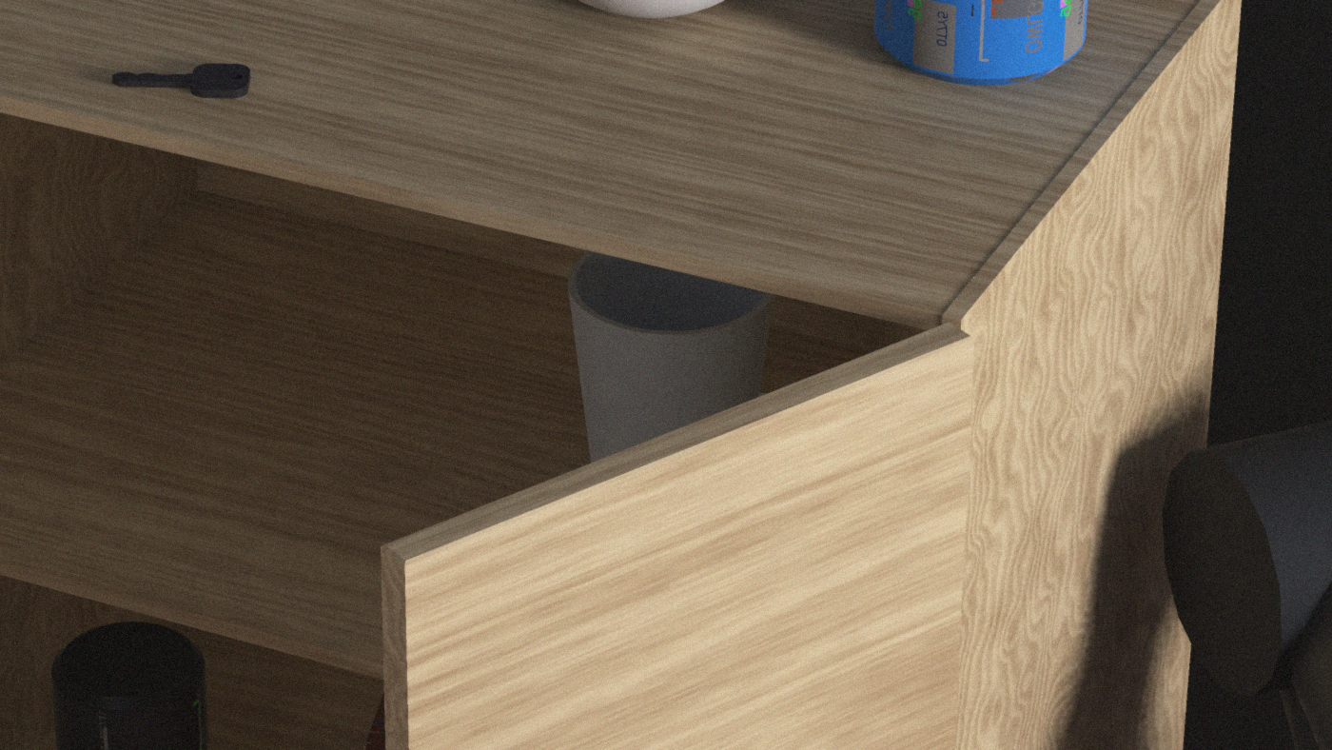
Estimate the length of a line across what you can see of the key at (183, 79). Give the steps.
Real size ≈ 5.3 cm
Opposite edges: (112, 77), (249, 81)
Size in pixels = √((249 - 112)² + (81 - 77)²) = 137 px
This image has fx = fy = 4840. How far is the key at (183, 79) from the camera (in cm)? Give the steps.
Distance = focal length × real size / size in pixels = 4840 × 5.3 / 137 = 187.2 cm
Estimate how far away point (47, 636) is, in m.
2.211
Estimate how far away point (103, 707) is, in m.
2.061
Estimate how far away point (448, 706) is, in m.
1.624
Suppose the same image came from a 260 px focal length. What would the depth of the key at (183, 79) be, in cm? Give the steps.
Distance = focal length × real size / size in pixels = 260 × 5.3 / 137 = 10.1 cm
